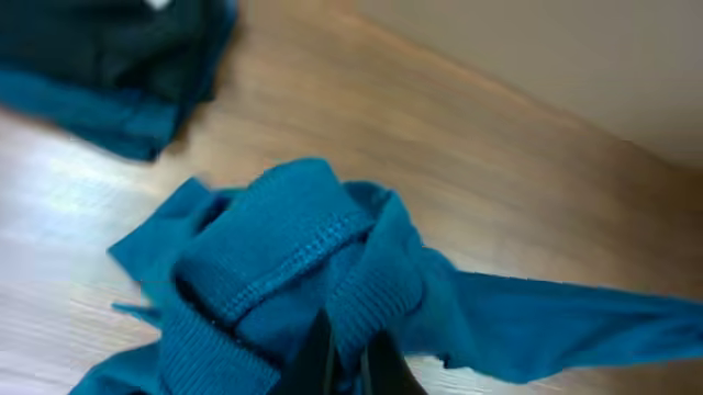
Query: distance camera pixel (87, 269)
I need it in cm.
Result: about 39.9 centimetres
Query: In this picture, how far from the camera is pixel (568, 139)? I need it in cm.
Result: about 69.6 centimetres
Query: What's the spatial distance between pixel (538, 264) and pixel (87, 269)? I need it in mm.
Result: about 654 millimetres
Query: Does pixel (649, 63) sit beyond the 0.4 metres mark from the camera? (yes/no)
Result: yes
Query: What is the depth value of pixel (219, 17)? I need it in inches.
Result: about 18.5 inches
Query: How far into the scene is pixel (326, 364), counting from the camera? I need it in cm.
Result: about 6.4 centimetres
